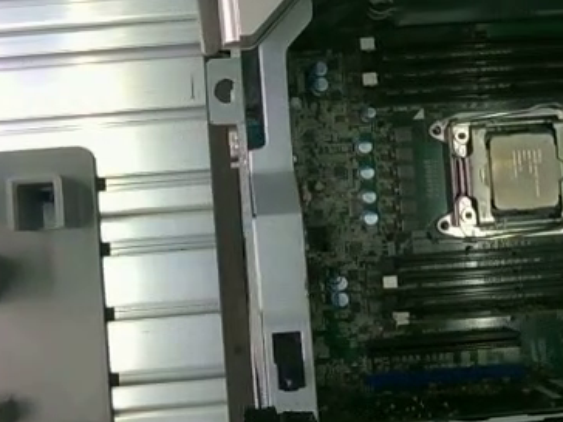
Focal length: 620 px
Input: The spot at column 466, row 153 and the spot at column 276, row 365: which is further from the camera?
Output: The spot at column 466, row 153.
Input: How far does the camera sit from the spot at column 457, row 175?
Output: 0.364 m.
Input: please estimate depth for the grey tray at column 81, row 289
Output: 0.361 m.
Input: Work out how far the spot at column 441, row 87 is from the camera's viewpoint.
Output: 0.368 m.
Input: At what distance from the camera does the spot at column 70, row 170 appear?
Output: 0.362 m.
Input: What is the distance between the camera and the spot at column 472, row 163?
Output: 0.364 m.
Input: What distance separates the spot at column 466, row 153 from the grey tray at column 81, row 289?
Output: 0.242 m.
